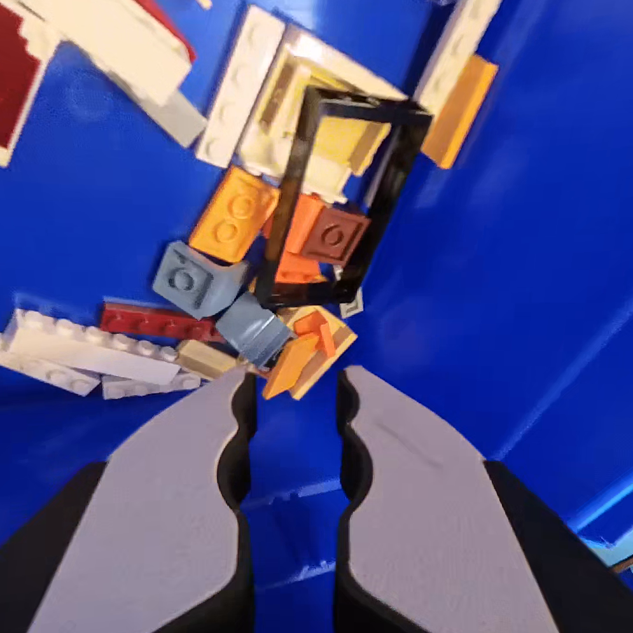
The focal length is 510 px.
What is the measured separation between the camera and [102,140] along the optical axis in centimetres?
12.0

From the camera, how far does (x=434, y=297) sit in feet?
0.51

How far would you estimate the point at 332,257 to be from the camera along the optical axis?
15.8cm

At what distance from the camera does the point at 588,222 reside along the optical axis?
0.381ft

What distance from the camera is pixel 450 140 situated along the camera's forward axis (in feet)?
0.46

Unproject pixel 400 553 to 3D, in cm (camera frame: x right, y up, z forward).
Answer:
(1.3, -3.6, 7.2)

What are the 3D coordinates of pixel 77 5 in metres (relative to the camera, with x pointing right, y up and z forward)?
(-0.040, 0.050, 0.095)

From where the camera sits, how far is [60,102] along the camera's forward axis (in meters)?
0.11

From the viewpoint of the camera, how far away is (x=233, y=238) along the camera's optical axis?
0.15 metres

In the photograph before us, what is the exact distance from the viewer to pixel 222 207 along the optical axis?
141 mm

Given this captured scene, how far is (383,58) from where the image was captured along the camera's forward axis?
137 millimetres
